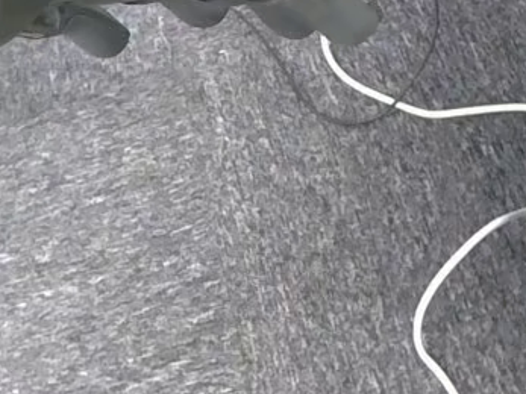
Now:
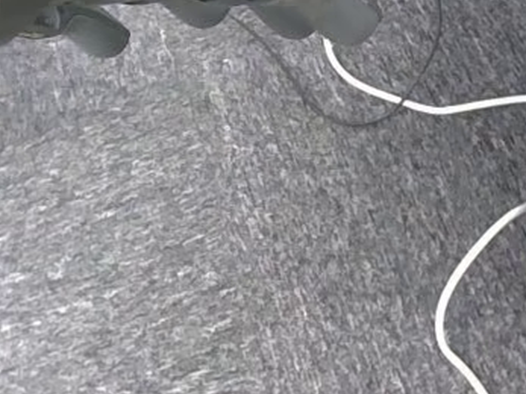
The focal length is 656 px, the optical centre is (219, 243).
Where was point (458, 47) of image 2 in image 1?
[454, 51]
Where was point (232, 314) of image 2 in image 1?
[215, 306]
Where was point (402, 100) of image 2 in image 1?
[395, 102]
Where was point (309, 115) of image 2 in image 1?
[303, 112]
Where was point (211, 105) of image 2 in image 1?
[205, 96]
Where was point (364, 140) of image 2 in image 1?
[355, 139]
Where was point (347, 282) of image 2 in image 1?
[330, 281]
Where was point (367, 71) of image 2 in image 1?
[362, 71]
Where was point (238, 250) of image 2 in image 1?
[224, 243]
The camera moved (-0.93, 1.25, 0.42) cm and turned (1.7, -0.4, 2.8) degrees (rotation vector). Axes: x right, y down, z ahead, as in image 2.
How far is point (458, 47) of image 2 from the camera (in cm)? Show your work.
Same point in image 1: (454, 51)
Lens distortion: small
Without the rotation = (454, 51) rotated by (-1.7, 0.4, -2.8) degrees = (448, 60)
Shift in y = 60 - 47 = 13 px
Pixels from centre = 60 - 243 = -183 px
Depth = (focal length · move down - pixels from centre · move ahead) / shift = (656 · 1.25 - (-183) · 0.42) / 13 = (820 - (-76.86)) / 13 = 896.86 / 13 = 69.0 cm
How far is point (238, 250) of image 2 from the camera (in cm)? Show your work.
Same point in image 1: (224, 243)
Lens distortion: small
Without the rotation = (224, 243) rotated by (-1.7, 0.4, -2.8) degrees = (229, 262)
Shift in y = 262 - 250 = 12 px
Pixels from centre = 262 - 243 = 19 px
Depth = (focal length · move down - pixels from centre · move ahead) / shift = (656 · 1.25 - 19 · 0.42) / 12 = (820 - 7.98) / 12 = 812.02 / 12 = 67.7 cm
